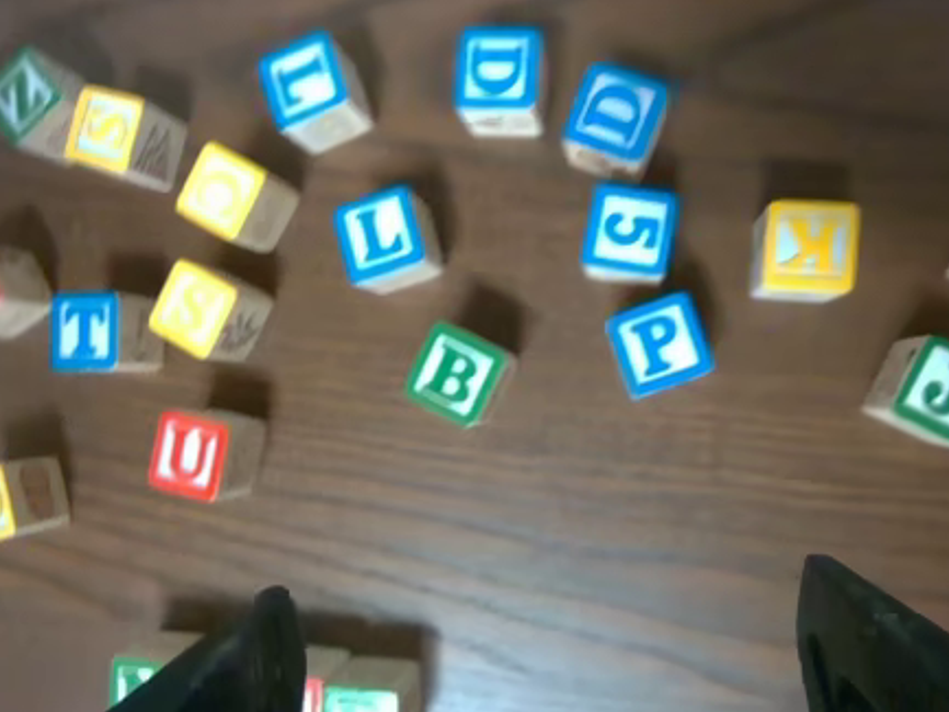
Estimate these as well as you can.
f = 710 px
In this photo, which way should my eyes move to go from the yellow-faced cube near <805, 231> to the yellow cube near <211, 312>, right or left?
left

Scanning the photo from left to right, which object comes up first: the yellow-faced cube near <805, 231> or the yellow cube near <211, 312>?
the yellow cube

